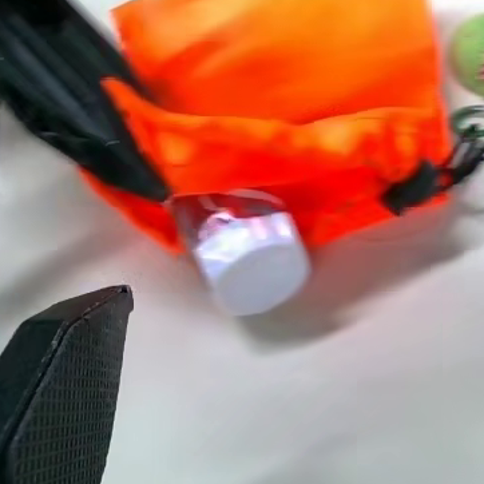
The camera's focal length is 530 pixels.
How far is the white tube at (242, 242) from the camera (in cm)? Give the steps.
Actual size ≈ 3.2 cm
Edges: (198, 267), (292, 215)
Size in the image = √((292 - 198)² + (267 - 215)²) = 107 px
Depth = focal length · actual size / size in the image = 530 · 3.2 / 107 = 15.9 cm
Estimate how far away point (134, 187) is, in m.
0.142
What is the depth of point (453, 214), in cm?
20.1
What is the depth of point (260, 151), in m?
0.145
